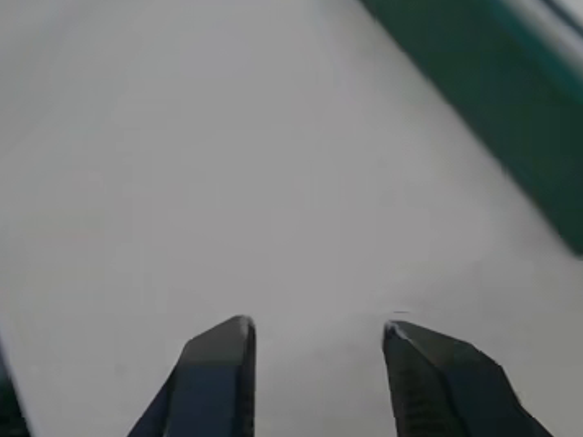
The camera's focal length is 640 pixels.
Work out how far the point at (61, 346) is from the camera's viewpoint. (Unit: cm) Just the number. 20.7
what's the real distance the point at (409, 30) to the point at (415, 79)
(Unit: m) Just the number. 0.016
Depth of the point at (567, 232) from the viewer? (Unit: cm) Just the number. 18.3
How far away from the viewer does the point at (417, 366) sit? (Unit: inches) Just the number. 3.2
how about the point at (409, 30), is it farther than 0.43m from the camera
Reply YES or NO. NO
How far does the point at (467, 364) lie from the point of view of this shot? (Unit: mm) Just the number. 77
